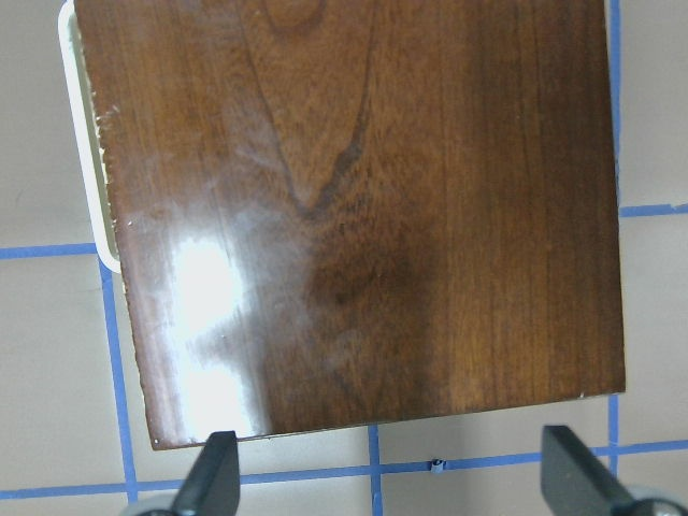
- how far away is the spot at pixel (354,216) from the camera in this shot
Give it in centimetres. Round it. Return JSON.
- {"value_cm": 25}
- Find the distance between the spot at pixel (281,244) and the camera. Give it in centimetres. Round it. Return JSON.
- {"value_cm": 25}
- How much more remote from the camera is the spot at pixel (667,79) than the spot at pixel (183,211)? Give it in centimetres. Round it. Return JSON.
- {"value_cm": 21}
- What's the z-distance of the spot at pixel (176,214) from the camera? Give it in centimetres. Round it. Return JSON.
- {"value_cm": 25}
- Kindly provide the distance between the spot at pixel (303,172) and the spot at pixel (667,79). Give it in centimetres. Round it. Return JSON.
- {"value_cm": 40}
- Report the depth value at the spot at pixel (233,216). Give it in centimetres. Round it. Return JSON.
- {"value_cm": 25}
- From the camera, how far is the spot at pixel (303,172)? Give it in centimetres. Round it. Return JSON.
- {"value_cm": 25}
